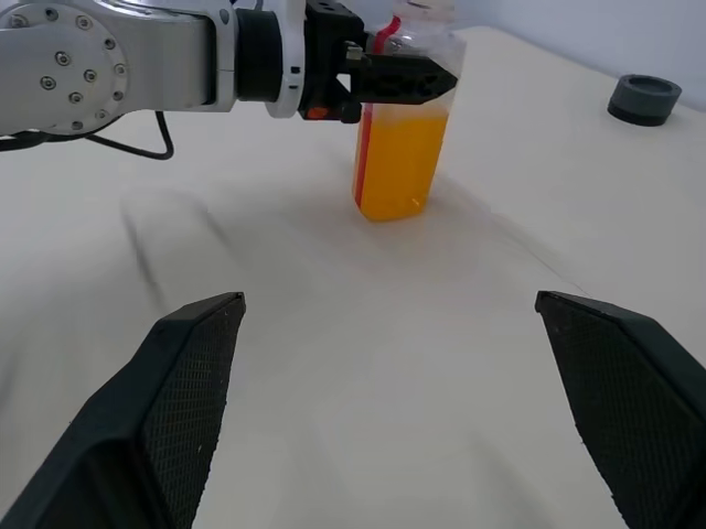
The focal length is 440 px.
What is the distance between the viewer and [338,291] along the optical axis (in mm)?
290

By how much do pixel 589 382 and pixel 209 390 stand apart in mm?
71

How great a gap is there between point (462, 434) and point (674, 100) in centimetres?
49.5

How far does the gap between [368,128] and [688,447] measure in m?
0.273

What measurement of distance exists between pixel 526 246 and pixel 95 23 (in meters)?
0.302

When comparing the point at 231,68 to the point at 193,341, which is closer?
the point at 193,341

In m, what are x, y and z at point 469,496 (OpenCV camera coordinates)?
(0.054, 0.104, 0.195)

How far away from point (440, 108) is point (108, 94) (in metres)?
0.208

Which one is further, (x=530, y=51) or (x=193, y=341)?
(x=530, y=51)

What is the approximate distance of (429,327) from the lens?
26.9cm

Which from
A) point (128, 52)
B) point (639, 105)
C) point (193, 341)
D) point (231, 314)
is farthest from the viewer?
point (639, 105)

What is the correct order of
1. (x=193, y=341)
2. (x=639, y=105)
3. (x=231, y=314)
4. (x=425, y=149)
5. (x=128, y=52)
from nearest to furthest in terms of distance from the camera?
(x=193, y=341)
(x=231, y=314)
(x=128, y=52)
(x=425, y=149)
(x=639, y=105)

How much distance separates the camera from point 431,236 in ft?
1.102

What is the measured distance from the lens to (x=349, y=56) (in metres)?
0.248

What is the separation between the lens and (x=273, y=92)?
255 millimetres

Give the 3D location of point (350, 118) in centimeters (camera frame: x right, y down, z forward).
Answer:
(0.1, -9.6, 28.0)

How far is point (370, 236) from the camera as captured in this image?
33.4cm

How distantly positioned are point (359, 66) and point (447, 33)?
0.237ft

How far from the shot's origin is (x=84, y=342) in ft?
0.833

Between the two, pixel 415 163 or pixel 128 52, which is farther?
pixel 415 163

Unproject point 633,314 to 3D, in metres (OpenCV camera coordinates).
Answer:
(0.051, 0.009, 0.078)

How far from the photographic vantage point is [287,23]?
0.237 metres

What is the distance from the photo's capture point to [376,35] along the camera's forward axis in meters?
0.263
